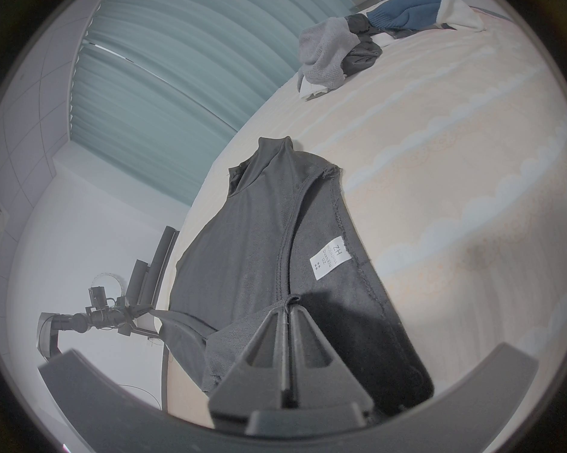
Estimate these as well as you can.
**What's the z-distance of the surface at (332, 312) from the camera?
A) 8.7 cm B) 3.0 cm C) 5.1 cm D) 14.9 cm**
A

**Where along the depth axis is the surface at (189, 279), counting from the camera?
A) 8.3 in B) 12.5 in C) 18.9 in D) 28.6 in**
B

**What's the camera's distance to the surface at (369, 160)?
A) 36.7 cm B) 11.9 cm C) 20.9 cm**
B

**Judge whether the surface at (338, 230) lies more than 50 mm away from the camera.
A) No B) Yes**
B

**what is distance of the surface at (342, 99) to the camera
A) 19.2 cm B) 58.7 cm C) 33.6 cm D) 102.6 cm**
A

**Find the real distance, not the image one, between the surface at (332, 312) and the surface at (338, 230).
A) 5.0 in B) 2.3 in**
B

